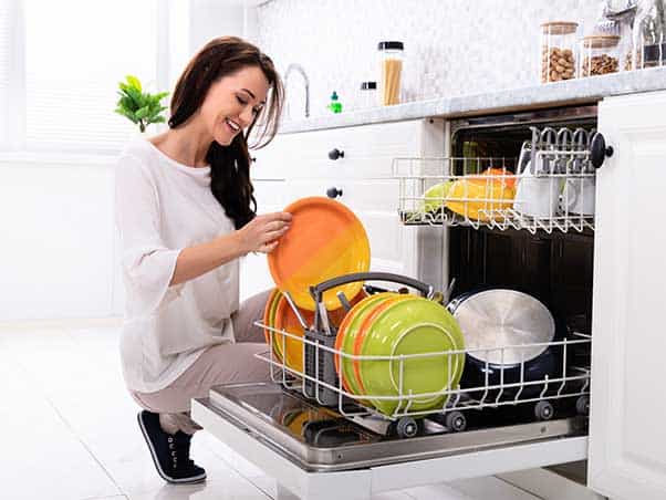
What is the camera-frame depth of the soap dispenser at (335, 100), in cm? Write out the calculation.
Opposite edges: (332, 92), (341, 112)
Real size across the line of sight ~ 8.6 cm
Size in pixels = sqrt((341 - 332)**2 + (112 - 92)**2) = 22 px
Focal length ~ 880 px
Depth = focal length * real size / size in pixels = 880 * 8.6 / 22 = 344.0 cm
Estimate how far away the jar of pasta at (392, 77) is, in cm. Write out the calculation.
Opposite edges: (390, 40), (390, 105)
Real size across the line of sight ~ 22.4 cm
Size in pixels = 105 - 40 = 65 px
Depth = focal length * real size / size in pixels = 880 * 22.4 / 65 = 303.3 cm
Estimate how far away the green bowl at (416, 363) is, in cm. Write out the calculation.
Opposite edges: (410, 299), (410, 412)
Real size across the line of sight ~ 16.6 cm
Size in pixels = 412 - 299 = 113 px
Depth = focal length * real size / size in pixels = 880 * 16.6 / 113 = 129.3 cm
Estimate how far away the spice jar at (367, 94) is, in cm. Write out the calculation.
Opposite edges: (367, 80), (367, 108)
Real size across the line of sight ~ 10.1 cm
Size in pixels = 108 - 80 = 28 px
Depth = focal length * real size / size in pixels = 880 * 10.1 / 28 = 317.4 cm
